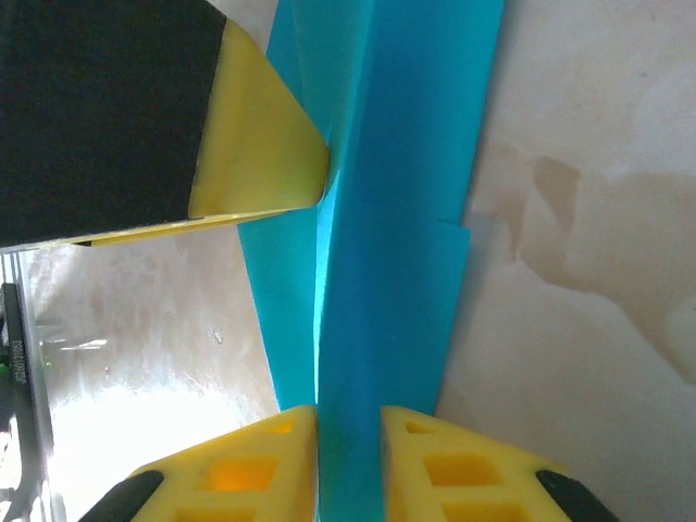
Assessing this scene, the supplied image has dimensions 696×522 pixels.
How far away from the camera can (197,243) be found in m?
0.174

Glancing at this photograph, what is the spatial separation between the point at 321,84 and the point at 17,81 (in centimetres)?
7.1

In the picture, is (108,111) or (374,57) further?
(374,57)

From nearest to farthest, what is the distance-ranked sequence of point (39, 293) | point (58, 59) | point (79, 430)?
point (58, 59), point (79, 430), point (39, 293)

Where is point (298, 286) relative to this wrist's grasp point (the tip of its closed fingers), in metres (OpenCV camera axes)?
(-0.015, -0.029, 0.032)

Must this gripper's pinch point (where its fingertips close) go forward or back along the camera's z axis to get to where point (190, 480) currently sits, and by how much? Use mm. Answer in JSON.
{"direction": "back", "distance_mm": 32}

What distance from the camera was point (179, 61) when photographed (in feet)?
0.233

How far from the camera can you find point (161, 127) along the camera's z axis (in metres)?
0.071

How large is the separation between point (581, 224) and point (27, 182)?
0.094 m

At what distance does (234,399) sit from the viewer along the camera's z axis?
0.144m

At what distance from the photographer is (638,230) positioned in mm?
73

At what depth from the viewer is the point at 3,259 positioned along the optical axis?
0.435m

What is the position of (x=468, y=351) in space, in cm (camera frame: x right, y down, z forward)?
(2.6, 1.8, 9.1)

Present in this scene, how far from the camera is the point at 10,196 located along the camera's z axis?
0.065 metres

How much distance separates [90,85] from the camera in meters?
0.067

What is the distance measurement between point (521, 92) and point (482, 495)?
0.077 m

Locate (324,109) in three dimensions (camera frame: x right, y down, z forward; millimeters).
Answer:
(-6, -41, 113)

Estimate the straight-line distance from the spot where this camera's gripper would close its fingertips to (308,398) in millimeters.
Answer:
26

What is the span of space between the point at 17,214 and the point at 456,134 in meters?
0.082

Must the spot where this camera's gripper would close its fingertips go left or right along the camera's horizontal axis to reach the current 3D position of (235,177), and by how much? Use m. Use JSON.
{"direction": "left", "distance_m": 0.021}

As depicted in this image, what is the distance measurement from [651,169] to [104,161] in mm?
91

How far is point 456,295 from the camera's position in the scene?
0.091 m

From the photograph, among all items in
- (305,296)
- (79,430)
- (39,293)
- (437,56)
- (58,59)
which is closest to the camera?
(58,59)

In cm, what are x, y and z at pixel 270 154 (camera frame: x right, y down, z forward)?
(-1.5, -2.2, 8.4)

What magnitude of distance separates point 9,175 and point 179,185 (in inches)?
0.97

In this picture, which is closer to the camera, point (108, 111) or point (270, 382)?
point (108, 111)

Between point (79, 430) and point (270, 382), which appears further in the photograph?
point (79, 430)
